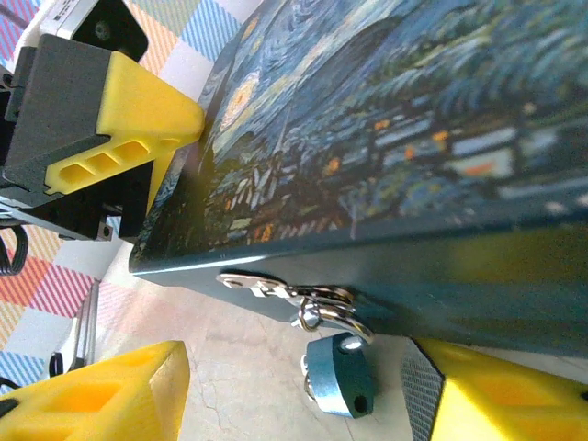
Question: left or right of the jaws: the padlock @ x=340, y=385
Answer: right

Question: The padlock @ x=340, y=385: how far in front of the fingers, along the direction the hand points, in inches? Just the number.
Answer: 0.3

